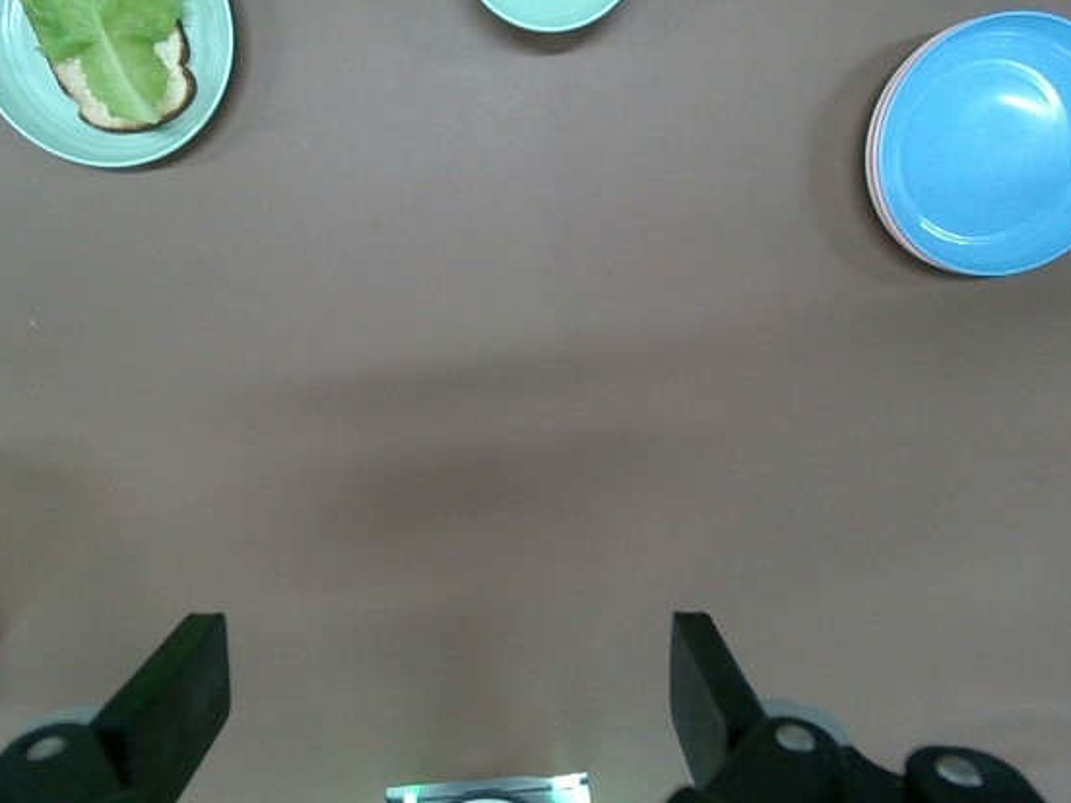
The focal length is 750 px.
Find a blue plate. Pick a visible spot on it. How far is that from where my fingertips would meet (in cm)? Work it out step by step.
Where the fingertips would meet: at (451, 630), depth ≈ 16.4 cm
Blue plate: at (994, 171), depth ≈ 59.7 cm
Ahead = object depth − fingertip depth = 59.7 − 16.4 = 43.3 cm
Right of the fingertips ≈ 40.7 cm
Down from the fingertips ≈ -20.2 cm
Distance = √(ahead² + right² + down²) = √(43.3² + 40.7² + (-20.2)²) = 62.8 cm
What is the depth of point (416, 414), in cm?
63.8
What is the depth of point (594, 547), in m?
0.666
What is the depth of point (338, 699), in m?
0.692
